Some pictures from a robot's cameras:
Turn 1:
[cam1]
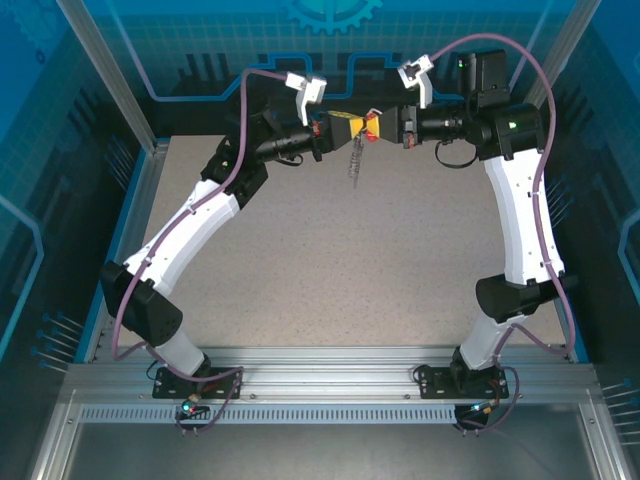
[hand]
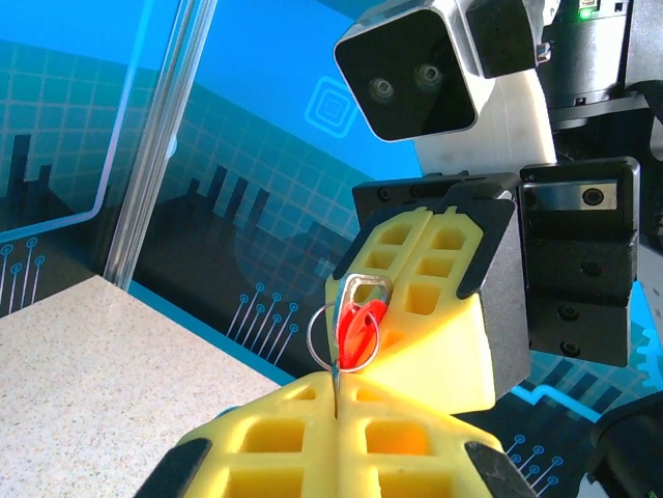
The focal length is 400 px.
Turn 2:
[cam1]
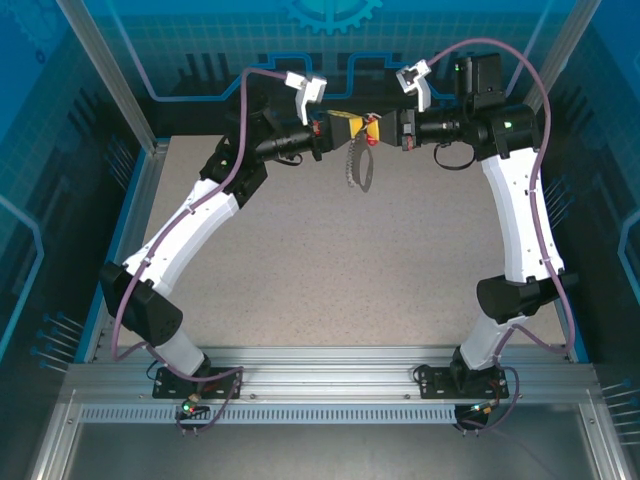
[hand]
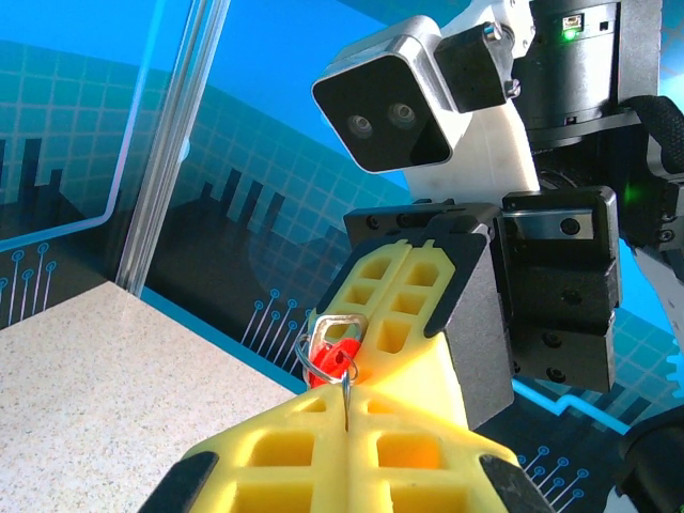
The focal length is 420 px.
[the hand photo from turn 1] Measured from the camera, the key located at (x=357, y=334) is 10.2 centimeters away.
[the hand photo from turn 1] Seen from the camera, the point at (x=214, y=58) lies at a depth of 64.7 centimeters.
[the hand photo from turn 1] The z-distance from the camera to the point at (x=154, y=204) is 75.7 centimeters.
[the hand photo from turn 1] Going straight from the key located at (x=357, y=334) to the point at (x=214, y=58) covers 66.5 centimeters.
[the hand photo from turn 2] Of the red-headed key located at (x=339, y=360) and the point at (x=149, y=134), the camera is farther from the point at (x=149, y=134).
